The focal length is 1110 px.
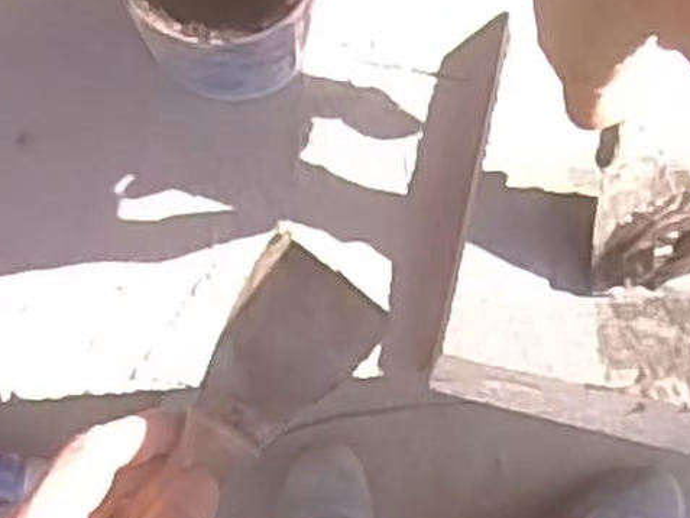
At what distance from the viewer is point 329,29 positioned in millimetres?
632

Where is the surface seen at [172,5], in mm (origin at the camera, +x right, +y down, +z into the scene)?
(-82, -121, 521)

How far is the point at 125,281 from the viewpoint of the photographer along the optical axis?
616 millimetres

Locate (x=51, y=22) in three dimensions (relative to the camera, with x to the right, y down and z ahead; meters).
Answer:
(-0.170, -0.136, 0.627)

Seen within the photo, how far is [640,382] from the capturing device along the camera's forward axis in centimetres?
60.0

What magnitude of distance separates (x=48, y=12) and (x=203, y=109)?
10.7 centimetres

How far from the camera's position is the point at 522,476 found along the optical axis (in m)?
1.359

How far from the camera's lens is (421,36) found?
0.635m

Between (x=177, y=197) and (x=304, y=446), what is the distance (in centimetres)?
77.6

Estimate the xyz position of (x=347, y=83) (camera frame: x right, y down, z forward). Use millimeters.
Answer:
(1, -101, 631)

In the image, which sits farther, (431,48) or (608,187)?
(431,48)

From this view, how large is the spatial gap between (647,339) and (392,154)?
169 millimetres

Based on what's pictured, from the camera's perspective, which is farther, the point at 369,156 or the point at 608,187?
the point at 369,156

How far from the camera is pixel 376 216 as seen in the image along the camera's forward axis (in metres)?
0.627

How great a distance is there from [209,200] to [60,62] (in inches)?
4.64

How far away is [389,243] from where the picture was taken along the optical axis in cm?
62.5

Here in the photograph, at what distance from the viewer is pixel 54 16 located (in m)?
0.626

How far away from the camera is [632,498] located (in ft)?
4.402

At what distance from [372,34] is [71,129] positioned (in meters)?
0.181

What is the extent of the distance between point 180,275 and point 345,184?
0.346 ft
